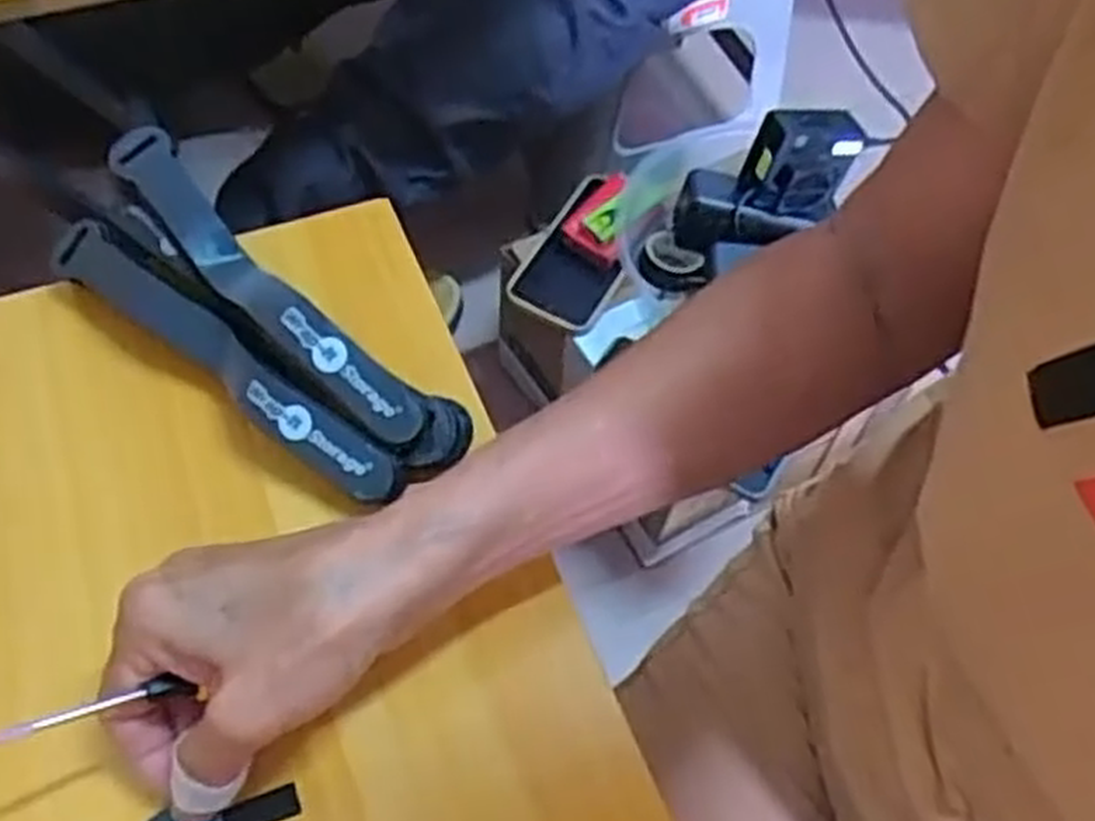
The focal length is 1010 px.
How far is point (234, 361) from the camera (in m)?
0.393
